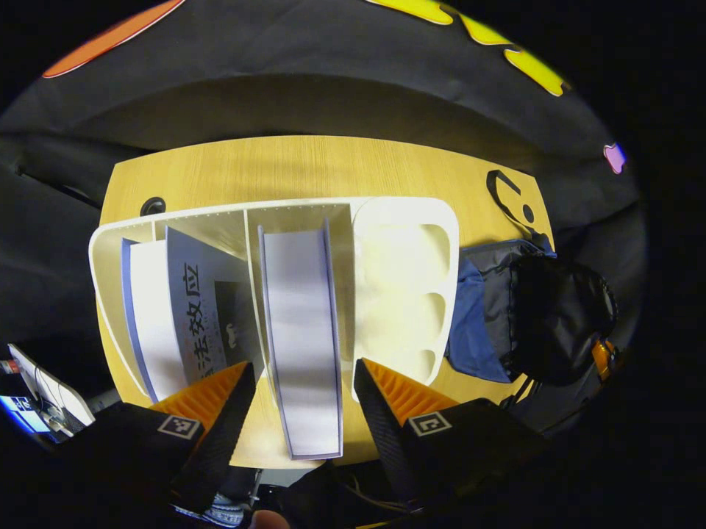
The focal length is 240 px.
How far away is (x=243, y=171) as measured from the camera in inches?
12.42

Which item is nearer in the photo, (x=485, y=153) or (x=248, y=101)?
(x=248, y=101)

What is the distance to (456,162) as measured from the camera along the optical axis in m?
0.434

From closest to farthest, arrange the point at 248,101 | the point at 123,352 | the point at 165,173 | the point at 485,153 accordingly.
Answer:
the point at 123,352 → the point at 248,101 → the point at 165,173 → the point at 485,153

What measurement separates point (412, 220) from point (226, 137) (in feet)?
1.155

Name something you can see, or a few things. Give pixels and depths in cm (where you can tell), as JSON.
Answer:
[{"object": "leaning printed book", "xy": [201, 301], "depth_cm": 12.3}, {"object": "thick white book", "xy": [302, 308]}, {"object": "white bookshelf", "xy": [404, 279], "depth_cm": 19.1}, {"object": "schoolbag", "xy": [555, 316]}]

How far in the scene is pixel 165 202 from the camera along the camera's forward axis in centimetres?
27.6

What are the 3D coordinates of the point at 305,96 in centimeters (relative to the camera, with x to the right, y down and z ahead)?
(-4.8, -25.7, 23.5)

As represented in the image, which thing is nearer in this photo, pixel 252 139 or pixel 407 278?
pixel 407 278

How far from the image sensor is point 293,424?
0.106 m

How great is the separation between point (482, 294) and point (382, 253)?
0.307 meters

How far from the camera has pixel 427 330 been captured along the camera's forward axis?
0.210m

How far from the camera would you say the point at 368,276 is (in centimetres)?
17.7

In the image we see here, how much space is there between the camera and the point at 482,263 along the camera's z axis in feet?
1.259

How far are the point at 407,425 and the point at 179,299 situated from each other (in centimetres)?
12.5

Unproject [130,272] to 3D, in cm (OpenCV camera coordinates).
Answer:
(-11.7, 0.5, 8.3)

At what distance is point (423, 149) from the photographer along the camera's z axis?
414mm

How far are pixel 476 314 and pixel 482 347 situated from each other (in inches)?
3.18
